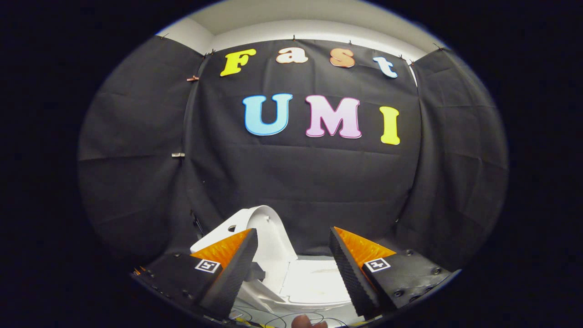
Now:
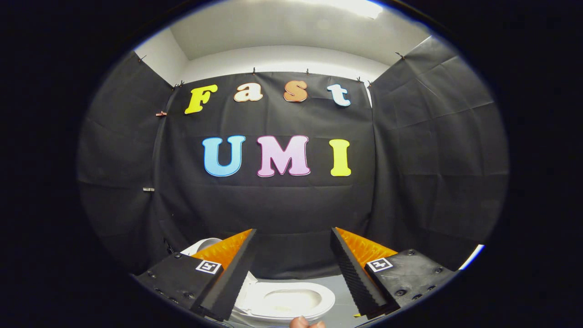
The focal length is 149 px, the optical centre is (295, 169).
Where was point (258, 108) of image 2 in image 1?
[304, 69]
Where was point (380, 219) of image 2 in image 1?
[420, 195]
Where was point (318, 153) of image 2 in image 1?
[369, 118]
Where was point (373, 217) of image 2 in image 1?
[413, 194]
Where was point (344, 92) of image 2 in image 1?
[390, 65]
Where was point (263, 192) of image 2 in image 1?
[311, 153]
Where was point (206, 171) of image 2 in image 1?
[247, 130]
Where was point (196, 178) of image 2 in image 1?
[236, 139]
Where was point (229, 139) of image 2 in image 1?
[274, 97]
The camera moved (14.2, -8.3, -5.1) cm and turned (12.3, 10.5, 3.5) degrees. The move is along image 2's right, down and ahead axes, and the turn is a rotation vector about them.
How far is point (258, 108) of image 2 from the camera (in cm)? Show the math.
In image 1: (304, 69)
Lens distortion: too large to triangulate
Estimated depth ≈ 104.3 cm
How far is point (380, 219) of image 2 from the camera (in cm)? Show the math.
In image 1: (420, 195)
Lens distortion: too large to triangulate
Estimated depth ≈ 98.1 cm
